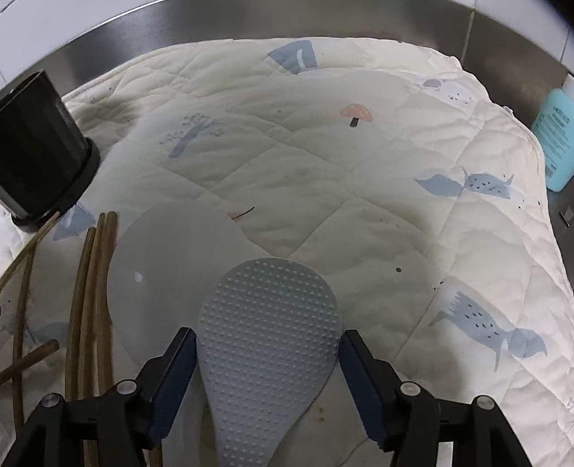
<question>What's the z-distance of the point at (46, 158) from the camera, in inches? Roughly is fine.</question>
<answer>The point at (46, 158) sits about 6 inches away.</answer>
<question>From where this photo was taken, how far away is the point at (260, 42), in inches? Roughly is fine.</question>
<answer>Around 9 inches.</answer>
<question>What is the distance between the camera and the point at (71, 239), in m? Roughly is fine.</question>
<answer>Estimated at 0.16 metres.</answer>
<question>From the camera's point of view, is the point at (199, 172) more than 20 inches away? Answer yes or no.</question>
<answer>no</answer>
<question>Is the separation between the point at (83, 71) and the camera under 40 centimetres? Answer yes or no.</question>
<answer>yes</answer>
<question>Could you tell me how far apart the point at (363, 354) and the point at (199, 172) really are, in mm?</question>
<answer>I get 157 millimetres.</answer>
